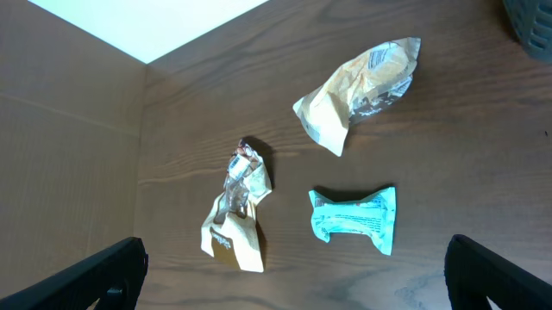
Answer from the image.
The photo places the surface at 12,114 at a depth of 51.5 cm.
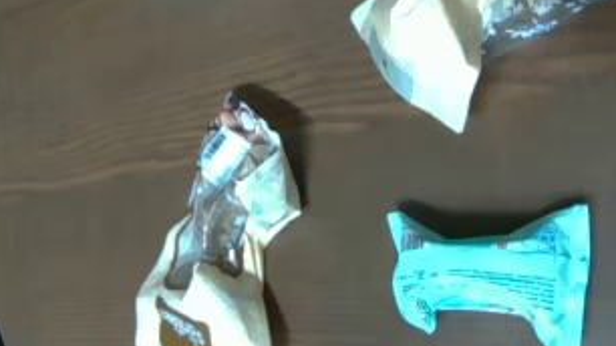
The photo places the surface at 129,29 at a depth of 62.6 cm.
